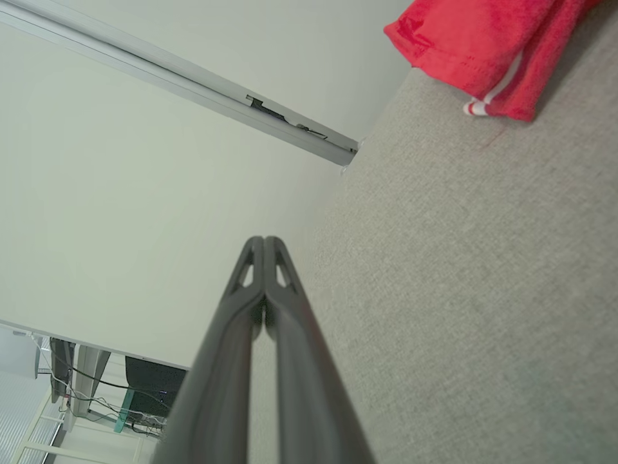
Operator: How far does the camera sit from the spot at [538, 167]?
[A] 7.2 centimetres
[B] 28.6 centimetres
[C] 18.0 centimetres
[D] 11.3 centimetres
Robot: C
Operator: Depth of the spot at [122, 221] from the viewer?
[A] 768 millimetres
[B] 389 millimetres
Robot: A
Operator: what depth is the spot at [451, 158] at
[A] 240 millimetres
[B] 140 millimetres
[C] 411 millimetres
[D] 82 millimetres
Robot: A
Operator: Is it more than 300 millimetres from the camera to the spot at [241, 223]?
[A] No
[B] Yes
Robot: B
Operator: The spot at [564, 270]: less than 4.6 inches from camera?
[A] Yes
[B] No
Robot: B
